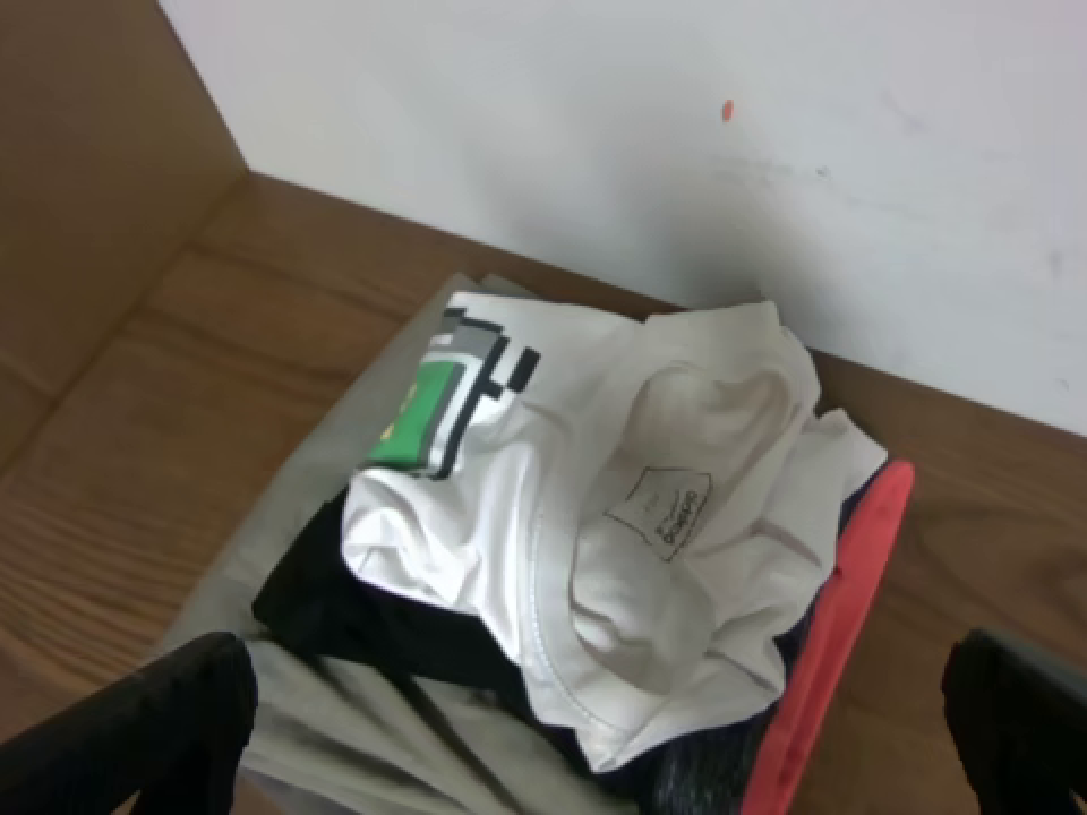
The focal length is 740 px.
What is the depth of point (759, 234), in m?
0.430
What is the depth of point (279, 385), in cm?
47.7
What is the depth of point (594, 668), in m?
0.295
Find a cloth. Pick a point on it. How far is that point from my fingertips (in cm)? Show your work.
Where the fingertips would meet: at (597, 669), depth ≈ 9.5 cm
Cloth: at (594, 496), depth ≈ 34.0 cm
Forward = object depth - fingertip depth = 34.0 - 9.5 = 24.5 cm
Right of the fingertips ≈ -0.4 cm
Down from the fingertips ≈ 0.7 cm
Total distance = √(forward² + right² + down²) = √(24.5² + (-0.4)² + 0.7²) = 24.5 cm
